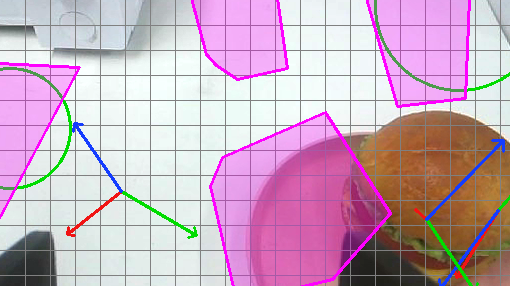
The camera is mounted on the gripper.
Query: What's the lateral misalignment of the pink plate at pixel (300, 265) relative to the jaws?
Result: Something like 8.0 centimeters right.
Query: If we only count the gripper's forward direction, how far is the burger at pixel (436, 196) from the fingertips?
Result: About 16.9 centimeters along the axis.
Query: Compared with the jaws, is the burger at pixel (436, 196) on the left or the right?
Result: Right, judging by the image.
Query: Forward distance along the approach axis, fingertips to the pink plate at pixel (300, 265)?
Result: I'd say 21.4 centimeters.
